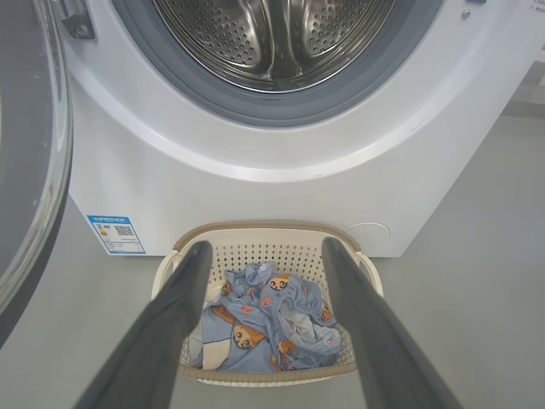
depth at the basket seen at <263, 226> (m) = 0.463
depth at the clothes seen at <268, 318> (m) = 0.417
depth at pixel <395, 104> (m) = 0.340
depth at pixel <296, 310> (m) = 0.437
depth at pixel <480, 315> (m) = 0.517
